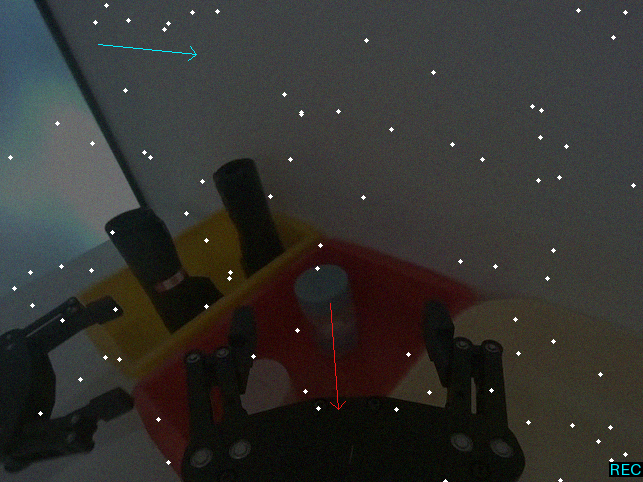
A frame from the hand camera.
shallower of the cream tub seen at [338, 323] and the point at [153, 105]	The cream tub seen at [338, 323].
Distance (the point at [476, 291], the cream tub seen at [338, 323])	0.12m.
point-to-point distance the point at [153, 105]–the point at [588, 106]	0.58m.
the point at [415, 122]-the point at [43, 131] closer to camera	The point at [415, 122].
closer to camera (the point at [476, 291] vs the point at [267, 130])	The point at [476, 291].
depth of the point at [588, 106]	0.21m.
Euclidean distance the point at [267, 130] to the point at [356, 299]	0.21m.
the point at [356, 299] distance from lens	0.43m.
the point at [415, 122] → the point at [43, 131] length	0.77m.
